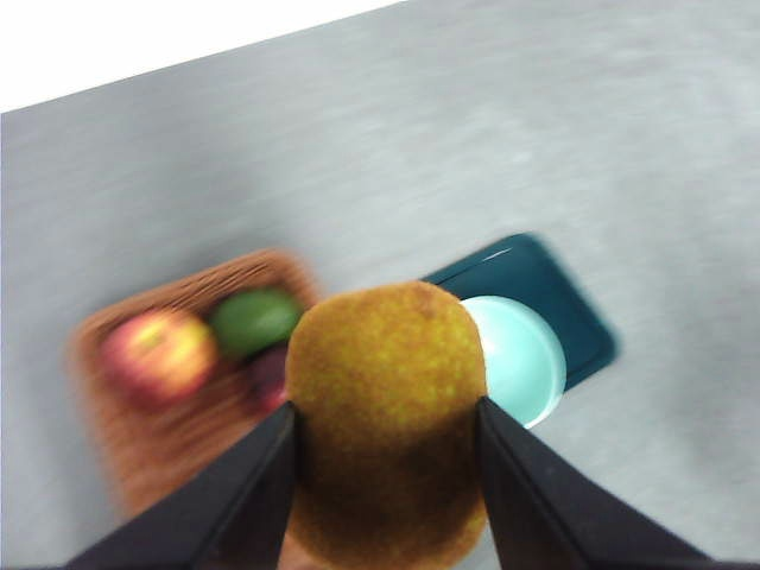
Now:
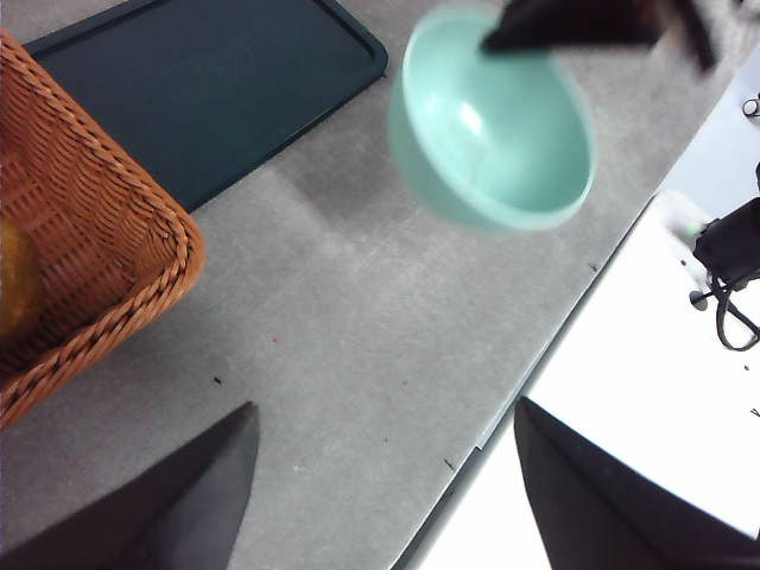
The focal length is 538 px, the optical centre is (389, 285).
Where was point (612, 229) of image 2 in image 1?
out of view
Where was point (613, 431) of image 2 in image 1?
out of view
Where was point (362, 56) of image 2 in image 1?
[590, 346]
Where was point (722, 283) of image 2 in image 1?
out of view
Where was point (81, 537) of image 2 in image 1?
on the gripper
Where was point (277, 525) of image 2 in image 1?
out of view
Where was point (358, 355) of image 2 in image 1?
out of view
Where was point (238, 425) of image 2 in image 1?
on the gripper
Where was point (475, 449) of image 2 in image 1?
out of view
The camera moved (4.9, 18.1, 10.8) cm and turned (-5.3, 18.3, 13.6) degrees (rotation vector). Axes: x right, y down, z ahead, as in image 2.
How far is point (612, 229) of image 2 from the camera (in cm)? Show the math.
Same point in image 1: out of view, so can't triangulate
Depth by eye ≈ 48.9 cm
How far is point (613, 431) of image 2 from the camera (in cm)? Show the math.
Same point in image 1: out of view, so can't triangulate
Depth by eye ≈ 40.1 cm
